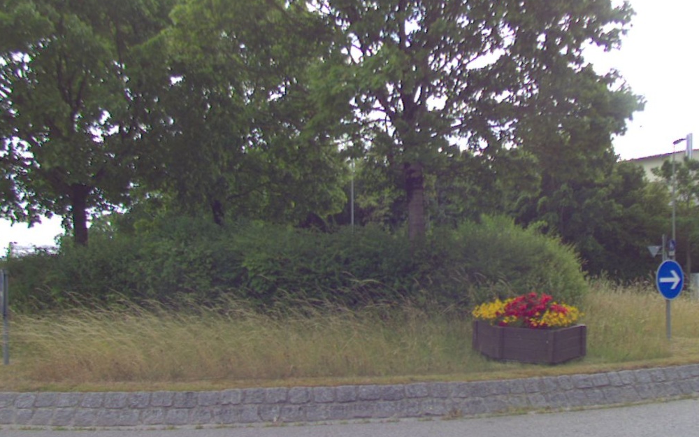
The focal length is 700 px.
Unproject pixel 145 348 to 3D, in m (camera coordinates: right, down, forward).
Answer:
(-2.16, 1.33, 7.34)

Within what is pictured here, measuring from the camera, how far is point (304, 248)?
10.8 metres

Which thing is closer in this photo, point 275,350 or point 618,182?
point 275,350

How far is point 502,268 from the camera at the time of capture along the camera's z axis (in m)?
11.6

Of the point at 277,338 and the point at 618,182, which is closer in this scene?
the point at 277,338

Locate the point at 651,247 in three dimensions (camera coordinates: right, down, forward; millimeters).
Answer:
(16685, 1561, 38155)

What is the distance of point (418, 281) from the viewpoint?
10.8m

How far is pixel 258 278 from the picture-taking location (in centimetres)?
1105

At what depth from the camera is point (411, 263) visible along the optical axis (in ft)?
36.1

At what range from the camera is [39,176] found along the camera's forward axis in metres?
16.8

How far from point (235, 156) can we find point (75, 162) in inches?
234

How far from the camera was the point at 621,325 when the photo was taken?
1007cm

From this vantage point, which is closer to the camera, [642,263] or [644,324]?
[644,324]

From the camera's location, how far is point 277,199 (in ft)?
76.9

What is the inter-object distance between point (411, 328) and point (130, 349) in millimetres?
3665

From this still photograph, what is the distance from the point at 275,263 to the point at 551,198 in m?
26.8

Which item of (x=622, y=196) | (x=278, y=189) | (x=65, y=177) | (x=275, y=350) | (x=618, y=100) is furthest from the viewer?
(x=622, y=196)

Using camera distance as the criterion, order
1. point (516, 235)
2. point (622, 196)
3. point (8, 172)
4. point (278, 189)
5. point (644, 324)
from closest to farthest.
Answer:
point (644, 324) → point (516, 235) → point (8, 172) → point (278, 189) → point (622, 196)

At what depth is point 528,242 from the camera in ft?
41.5

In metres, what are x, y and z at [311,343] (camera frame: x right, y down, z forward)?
(-0.42, 1.34, 7.59)

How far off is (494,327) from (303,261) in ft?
11.6

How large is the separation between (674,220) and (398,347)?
32769 mm

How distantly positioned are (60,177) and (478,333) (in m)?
12.5
